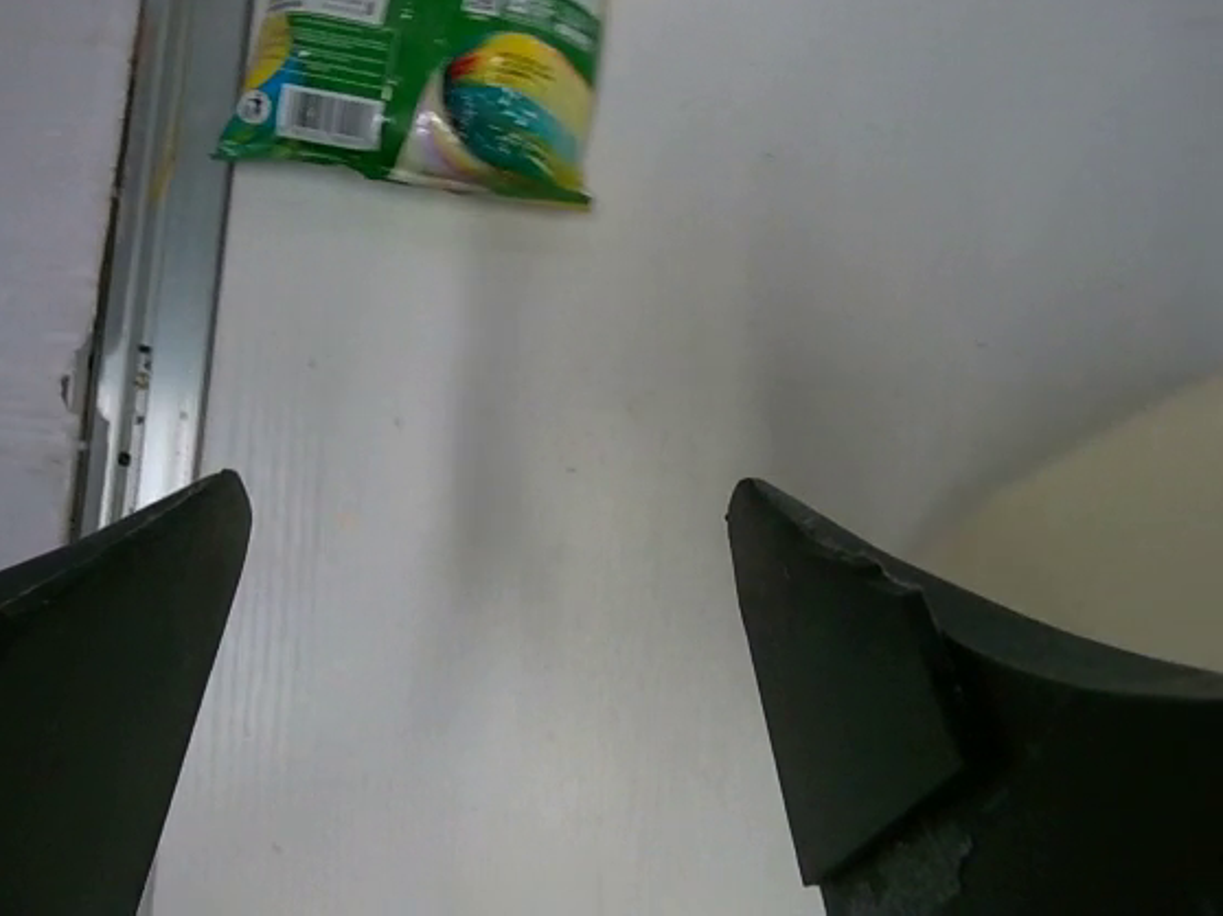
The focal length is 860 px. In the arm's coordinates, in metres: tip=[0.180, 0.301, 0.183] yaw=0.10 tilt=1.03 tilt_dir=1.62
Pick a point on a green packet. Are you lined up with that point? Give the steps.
Green packet: at (430, 33)
Going straight down, the gripper lands at: (463, 510)
Error right in the image ≈ -0.016 m
Error up in the image ≈ 0.164 m
Image right, in the arm's axes = (cos(yaw), sin(yaw)) = (cos(0.10), sin(0.10)) = (0.995, 0.100)
Image up, in the arm's axes = (-sin(yaw), cos(yaw)) = (-0.100, 0.995)
Move = error right * image right + error up * image up = -0.016 * (0.995, 0.100) + 0.164 * (-0.100, 0.995) = (-0.032, 0.162) m
Goal = tip + move = (0.180, 0.301) + (-0.032, 0.162) = (0.148, 0.463) m
Distance to move = sqrt((-0.032)^2 + 0.162^2) = 0.165 m
Lined up (within 0.02 m)? 0.165 >= 0.02, so no
